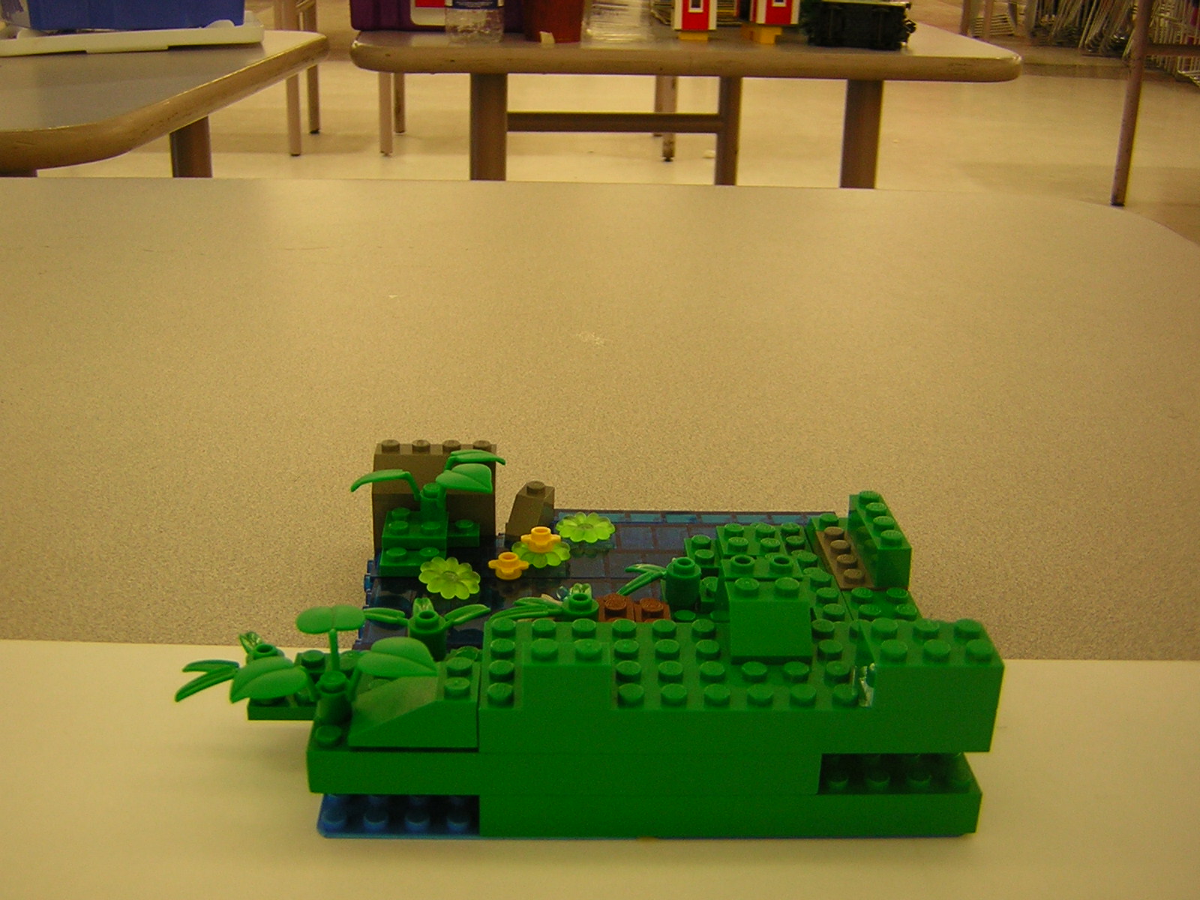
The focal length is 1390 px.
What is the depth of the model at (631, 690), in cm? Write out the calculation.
Opposite edges: (183, 669), (1001, 669)
Physical size ≈ 18.6 cm
Size in pixels = 1001 − 183 = 818 px
Distance from the camera = focal length × physical size / size in pixels = 1390 × 18.6 / 818 = 31.6 cm
